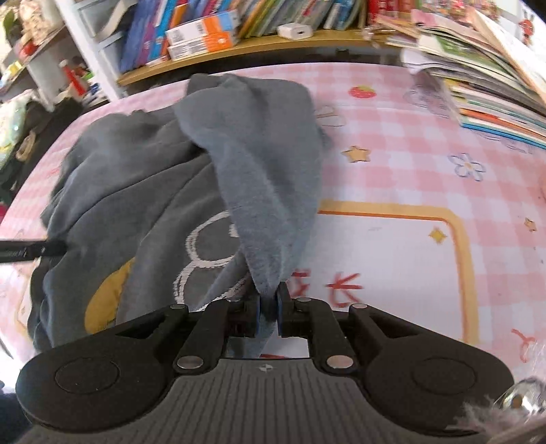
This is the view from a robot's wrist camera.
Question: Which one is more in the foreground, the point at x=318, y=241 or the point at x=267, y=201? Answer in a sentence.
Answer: When the point at x=318, y=241 and the point at x=267, y=201 are compared by distance to the camera, the closer is the point at x=267, y=201.

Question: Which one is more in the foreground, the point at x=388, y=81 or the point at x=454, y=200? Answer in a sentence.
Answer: When the point at x=388, y=81 and the point at x=454, y=200 are compared by distance to the camera, the closer is the point at x=454, y=200.

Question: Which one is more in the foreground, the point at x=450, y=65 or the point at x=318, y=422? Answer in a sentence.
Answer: When the point at x=450, y=65 and the point at x=318, y=422 are compared by distance to the camera, the closer is the point at x=318, y=422.

